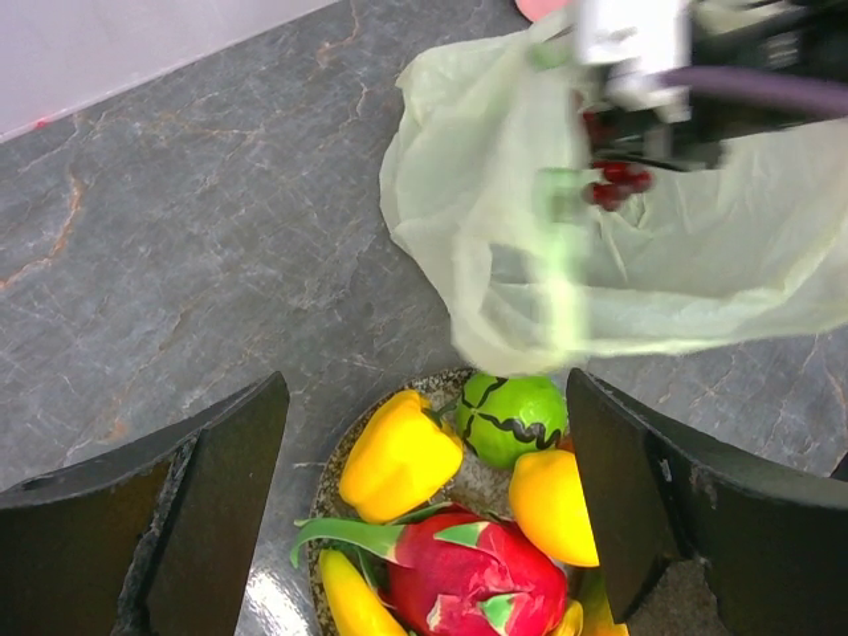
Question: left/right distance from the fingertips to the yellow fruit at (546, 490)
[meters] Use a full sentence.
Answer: The left/right displacement of the yellow fruit at (546, 490) relative to the tool tip is 0.077 m to the right.

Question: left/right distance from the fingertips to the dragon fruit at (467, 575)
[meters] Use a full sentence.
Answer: The left/right displacement of the dragon fruit at (467, 575) relative to the tool tip is 0.024 m to the right.

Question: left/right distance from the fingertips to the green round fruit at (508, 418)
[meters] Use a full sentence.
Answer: The left/right displacement of the green round fruit at (508, 418) relative to the tool tip is 0.056 m to the right.

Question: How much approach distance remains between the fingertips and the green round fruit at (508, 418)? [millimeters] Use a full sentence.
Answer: The green round fruit at (508, 418) lies ahead of the gripper tips, along the gripper axis, by 98 mm.

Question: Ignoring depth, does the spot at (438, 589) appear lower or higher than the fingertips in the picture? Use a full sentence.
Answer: In the picture, the spot at (438, 589) appears lower than the fingertips.

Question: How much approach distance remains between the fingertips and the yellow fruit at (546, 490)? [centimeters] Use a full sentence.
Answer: In the pointing direction, the distance still to close between the jaws and the yellow fruit at (546, 490) is 4.8 cm.

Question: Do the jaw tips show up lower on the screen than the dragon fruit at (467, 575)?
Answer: No.

